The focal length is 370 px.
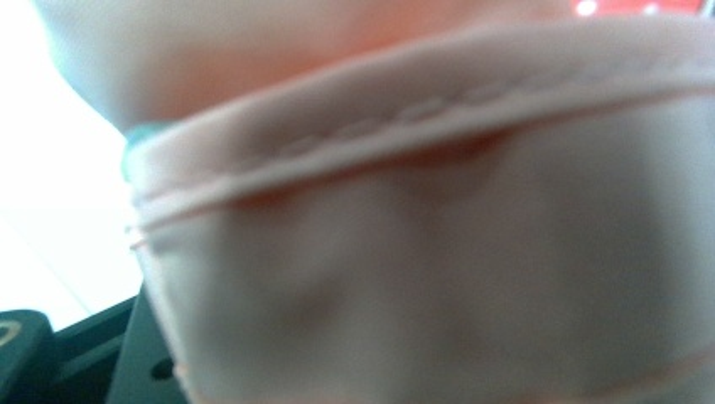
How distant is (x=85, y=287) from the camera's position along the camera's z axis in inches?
7.58

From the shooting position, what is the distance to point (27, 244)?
0.195m

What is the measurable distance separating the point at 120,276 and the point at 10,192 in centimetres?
8.0

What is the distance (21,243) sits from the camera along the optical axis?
19.4 centimetres

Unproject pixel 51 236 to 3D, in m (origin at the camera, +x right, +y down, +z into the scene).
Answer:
(-0.167, 0.019, 0.198)

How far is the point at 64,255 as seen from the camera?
0.196 metres

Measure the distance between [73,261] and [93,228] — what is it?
0.020m

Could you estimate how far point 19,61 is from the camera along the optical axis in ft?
0.718

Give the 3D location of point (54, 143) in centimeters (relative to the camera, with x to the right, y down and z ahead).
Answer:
(-17.4, -3.4, 20.9)

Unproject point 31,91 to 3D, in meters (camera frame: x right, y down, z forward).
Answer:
(-0.193, -0.066, 0.215)

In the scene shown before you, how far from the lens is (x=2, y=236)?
0.193 m

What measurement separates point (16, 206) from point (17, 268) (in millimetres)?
37

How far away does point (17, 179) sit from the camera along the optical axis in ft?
0.668

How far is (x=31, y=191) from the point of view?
202 mm

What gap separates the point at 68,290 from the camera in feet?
0.626

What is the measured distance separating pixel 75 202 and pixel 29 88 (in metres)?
0.079
